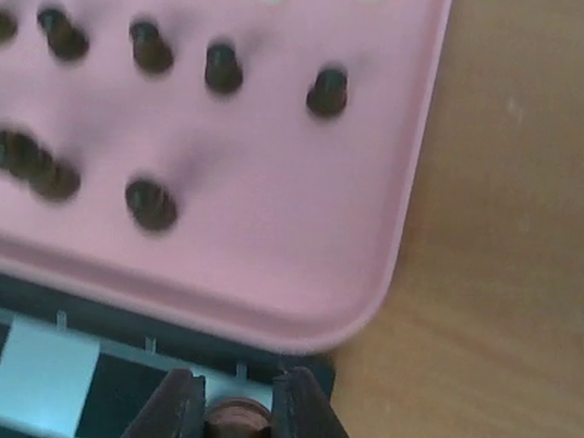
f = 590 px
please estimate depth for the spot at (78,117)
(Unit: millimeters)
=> 223 millimeters
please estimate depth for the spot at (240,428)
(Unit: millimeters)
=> 85 millimeters
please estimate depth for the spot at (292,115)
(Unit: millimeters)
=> 229 millimeters
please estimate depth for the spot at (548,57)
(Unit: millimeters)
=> 243 millimeters
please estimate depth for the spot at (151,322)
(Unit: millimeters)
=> 197 millimeters
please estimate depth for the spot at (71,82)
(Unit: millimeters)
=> 225 millimeters
